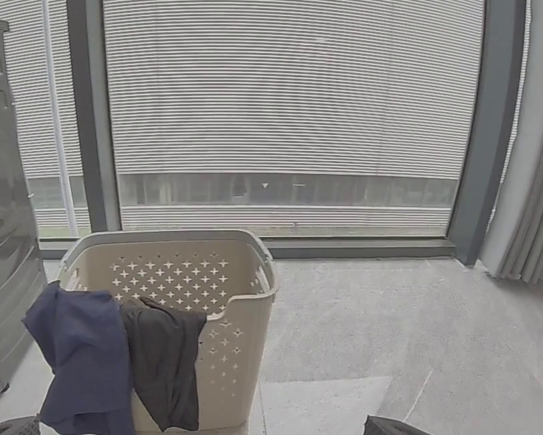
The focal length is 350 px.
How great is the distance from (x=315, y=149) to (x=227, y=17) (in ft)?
1.851

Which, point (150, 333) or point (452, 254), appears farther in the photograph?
point (452, 254)

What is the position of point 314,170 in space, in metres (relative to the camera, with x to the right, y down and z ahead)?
(0.168, -0.182, 1.358)

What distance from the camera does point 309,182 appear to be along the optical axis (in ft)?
4.507

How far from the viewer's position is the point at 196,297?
0.769m

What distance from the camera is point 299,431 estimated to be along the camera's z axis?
667 millimetres

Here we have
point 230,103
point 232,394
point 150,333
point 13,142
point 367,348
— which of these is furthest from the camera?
point 230,103

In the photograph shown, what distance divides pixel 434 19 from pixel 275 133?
0.759 metres

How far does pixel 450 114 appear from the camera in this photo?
53.68 inches

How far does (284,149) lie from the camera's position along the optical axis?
1304mm

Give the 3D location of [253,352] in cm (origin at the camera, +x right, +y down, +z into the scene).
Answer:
(-2.6, 23.2, 57.7)

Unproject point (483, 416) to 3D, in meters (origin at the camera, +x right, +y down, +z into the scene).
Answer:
(0.540, 0.462, 0.726)

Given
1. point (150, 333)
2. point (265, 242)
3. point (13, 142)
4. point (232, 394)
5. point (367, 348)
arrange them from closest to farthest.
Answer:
point (150, 333) → point (232, 394) → point (13, 142) → point (367, 348) → point (265, 242)

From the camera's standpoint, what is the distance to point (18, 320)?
69.6cm

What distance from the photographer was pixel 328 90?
1250 mm

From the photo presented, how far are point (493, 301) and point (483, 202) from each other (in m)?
0.390

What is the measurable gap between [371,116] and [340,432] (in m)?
1.074

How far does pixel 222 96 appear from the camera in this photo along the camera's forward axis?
1.185 m

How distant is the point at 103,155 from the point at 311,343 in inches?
34.68

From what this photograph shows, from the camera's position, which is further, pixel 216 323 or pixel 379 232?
pixel 379 232

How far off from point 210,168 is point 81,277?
0.740m

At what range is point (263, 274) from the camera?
650 millimetres

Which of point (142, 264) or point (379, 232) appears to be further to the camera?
point (379, 232)
